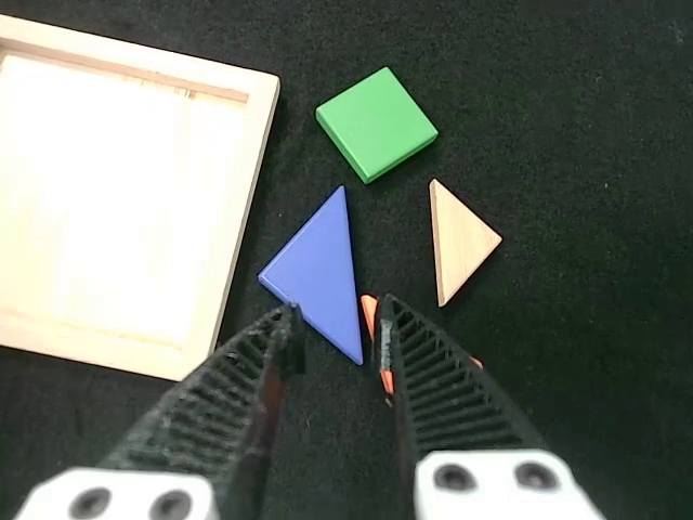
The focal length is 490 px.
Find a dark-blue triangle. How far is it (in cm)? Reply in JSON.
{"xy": [319, 271], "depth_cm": 17.7}
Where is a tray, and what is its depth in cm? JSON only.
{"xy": [244, 207], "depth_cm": 18.5}
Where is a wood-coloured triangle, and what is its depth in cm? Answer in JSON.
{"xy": [457, 242], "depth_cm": 18.6}
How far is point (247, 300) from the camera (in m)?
0.181
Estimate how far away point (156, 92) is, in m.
0.195
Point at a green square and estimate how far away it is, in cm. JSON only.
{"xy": [377, 122], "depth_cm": 19.2}
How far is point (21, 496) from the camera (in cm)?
16.0
